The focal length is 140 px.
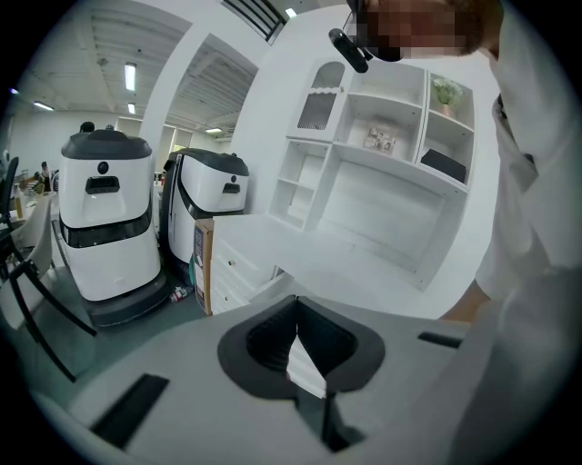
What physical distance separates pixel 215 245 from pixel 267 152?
2.955ft

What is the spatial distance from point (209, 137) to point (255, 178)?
5.919m

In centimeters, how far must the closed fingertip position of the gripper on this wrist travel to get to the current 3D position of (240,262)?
46.8

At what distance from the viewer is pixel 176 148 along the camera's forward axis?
160.35 inches

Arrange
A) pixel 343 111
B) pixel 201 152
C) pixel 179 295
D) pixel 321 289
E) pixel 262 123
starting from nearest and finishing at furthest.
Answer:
pixel 321 289 < pixel 343 111 < pixel 201 152 < pixel 179 295 < pixel 262 123

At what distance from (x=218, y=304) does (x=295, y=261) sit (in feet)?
1.930

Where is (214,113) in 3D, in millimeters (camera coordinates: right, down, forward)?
(-2256, -3380, 2930)

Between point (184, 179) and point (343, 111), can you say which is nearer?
point (343, 111)

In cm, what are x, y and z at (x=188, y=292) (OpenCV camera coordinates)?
(-82.0, 50.4, 88.0)

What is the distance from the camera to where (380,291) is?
1.381ft

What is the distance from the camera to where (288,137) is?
720 mm

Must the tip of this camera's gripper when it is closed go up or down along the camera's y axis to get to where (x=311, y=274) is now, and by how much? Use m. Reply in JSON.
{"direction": "down", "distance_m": 0.090}

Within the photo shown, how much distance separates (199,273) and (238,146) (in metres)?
1.281

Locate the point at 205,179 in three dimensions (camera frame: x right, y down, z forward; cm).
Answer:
(-55.6, -32.1, 76.2)

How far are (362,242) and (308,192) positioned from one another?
0.500m

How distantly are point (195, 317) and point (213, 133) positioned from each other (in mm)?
6438

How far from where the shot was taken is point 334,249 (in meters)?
0.674

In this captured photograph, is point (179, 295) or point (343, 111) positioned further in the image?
point (179, 295)

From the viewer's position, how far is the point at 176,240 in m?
0.858

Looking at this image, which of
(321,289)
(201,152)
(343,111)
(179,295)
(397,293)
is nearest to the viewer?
(321,289)

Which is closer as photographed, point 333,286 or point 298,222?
point 333,286

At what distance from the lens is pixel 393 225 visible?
71.1 cm

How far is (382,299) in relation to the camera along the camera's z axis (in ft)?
1.269

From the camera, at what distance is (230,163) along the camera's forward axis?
33.96 inches

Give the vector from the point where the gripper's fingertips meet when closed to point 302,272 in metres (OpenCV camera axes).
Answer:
(0.024, 0.082, 0.306)

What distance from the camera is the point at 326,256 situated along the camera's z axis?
1.880 ft

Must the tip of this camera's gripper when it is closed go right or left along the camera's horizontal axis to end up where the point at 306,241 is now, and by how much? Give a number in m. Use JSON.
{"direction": "right", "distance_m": 0.064}
